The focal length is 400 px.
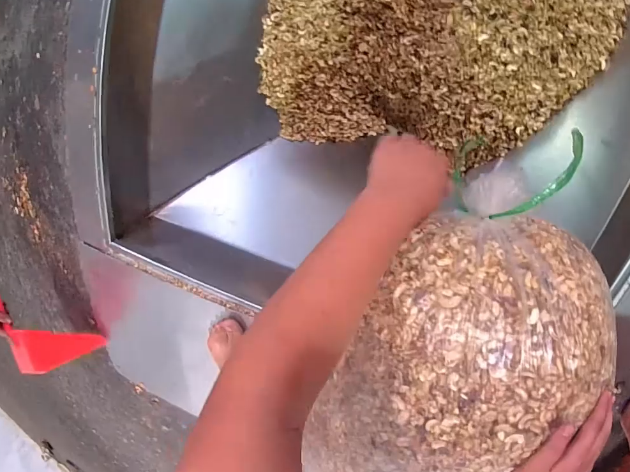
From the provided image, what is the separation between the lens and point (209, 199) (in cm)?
85.9

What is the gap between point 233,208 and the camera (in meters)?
0.846

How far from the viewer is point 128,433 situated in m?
1.230

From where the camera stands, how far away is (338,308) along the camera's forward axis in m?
0.313

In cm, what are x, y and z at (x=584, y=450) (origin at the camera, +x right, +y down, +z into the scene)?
(26.2, 21.1, 28.0)

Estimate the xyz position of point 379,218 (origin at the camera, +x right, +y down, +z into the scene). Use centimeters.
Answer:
(5.9, -1.6, 36.3)

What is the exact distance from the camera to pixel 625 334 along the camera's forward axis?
0.425m

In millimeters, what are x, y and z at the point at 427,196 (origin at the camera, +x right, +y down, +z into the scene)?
(118, -44, 405)

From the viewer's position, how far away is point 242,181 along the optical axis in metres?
0.872

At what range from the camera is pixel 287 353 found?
0.921 feet

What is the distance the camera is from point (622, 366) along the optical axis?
17.58 inches

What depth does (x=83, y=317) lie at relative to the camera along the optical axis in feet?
3.140
